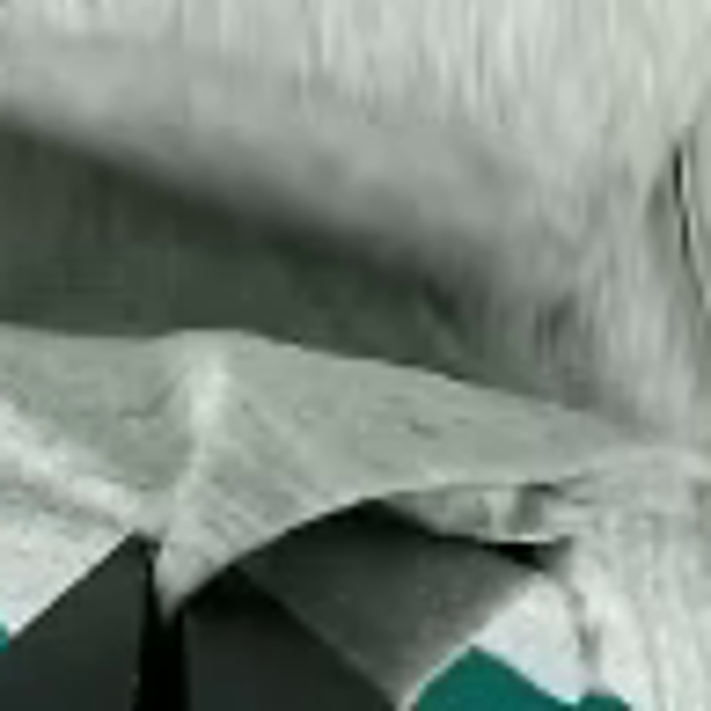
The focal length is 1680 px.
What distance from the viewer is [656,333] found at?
0.808 feet

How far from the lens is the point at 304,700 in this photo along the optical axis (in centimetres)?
12.9

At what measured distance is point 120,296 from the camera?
9.38 inches

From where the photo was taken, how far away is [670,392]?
0.248m

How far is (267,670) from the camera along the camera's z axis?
0.134 metres

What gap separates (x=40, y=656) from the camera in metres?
0.133
